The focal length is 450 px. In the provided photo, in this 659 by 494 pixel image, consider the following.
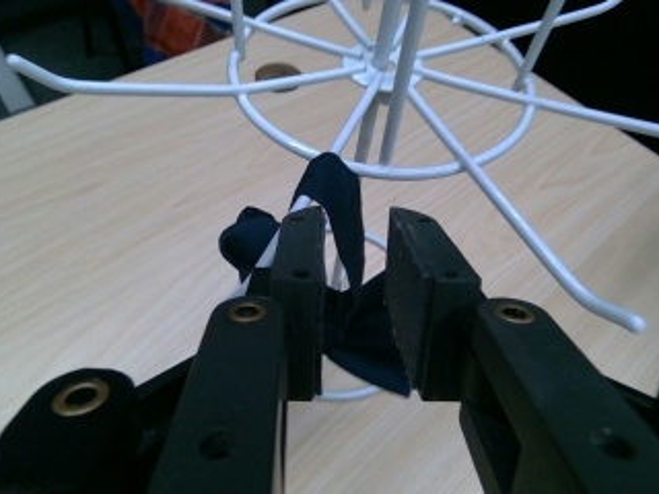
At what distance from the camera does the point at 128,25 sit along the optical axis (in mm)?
943

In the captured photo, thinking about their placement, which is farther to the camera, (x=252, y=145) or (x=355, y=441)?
(x=252, y=145)

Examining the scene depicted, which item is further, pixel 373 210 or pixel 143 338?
pixel 373 210

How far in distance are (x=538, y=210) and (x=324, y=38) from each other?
30.3 centimetres

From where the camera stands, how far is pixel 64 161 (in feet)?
1.22

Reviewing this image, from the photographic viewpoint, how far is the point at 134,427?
0.06 metres

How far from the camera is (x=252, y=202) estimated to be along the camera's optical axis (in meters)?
0.37

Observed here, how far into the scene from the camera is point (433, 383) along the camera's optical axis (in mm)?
87

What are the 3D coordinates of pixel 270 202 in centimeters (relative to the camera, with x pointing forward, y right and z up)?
(36.9, -4.9, 3.7)

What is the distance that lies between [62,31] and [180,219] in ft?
4.67

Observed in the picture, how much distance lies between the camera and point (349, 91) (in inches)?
18.02

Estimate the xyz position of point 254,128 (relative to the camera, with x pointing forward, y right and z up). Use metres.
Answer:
(0.414, -0.070, 0.110)

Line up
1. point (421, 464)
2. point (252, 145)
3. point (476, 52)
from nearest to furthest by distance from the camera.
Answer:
point (421, 464) → point (252, 145) → point (476, 52)

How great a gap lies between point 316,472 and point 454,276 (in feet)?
0.73

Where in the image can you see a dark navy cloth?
(336, 210)

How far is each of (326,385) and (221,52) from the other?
1.208 ft

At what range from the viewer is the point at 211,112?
16.56 inches

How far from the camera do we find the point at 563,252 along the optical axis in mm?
375
